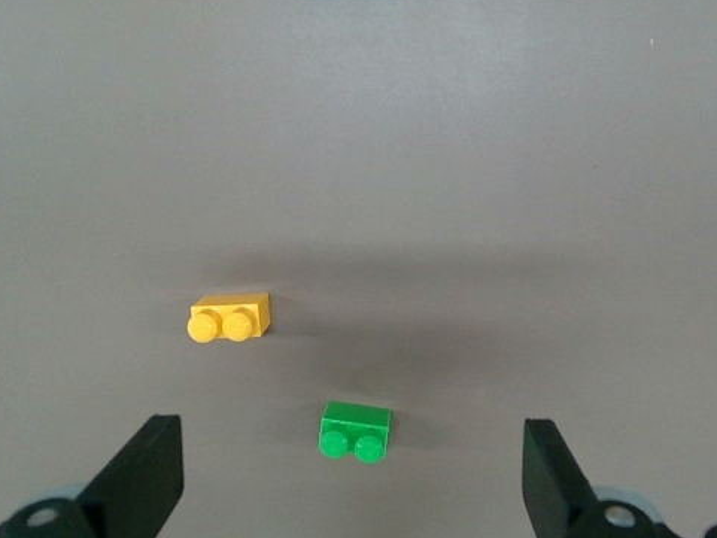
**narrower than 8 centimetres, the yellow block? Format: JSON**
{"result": true}

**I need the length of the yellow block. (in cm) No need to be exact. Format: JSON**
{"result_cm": 7}

